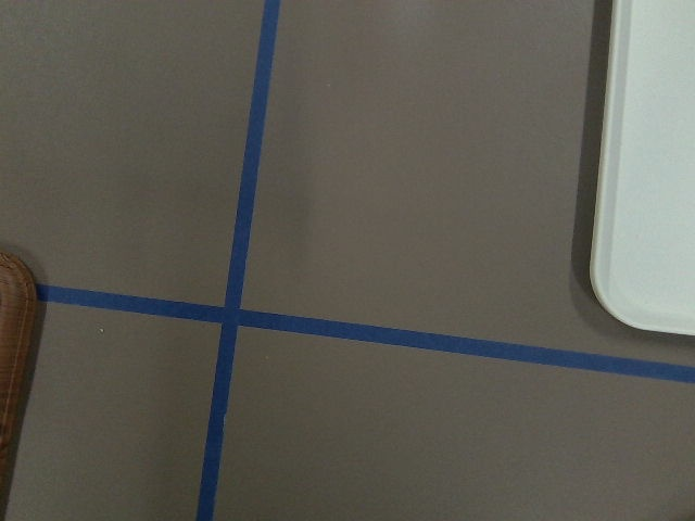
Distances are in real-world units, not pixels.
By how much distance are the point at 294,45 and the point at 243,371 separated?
0.21 meters

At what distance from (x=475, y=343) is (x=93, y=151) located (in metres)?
0.27

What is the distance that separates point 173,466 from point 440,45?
1.017ft

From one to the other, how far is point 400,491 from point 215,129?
251 mm

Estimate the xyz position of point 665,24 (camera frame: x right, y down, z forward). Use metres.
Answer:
(0.200, -0.151, 0.316)

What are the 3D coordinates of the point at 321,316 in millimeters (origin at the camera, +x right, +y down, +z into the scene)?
(-16, 33, 312)

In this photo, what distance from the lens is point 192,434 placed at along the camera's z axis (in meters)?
0.31

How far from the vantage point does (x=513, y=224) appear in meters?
0.31

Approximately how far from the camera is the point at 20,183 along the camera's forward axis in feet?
1.04

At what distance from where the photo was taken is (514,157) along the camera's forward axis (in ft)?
1.03

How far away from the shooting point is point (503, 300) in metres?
0.31

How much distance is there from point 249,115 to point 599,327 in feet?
0.83

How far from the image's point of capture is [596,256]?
295 mm

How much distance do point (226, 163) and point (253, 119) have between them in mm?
32

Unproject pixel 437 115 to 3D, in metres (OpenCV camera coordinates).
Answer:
(0.056, -0.093, 0.317)

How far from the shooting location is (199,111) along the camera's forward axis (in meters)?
0.32

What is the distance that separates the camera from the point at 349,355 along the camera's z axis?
0.31m

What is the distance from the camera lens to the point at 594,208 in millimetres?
311
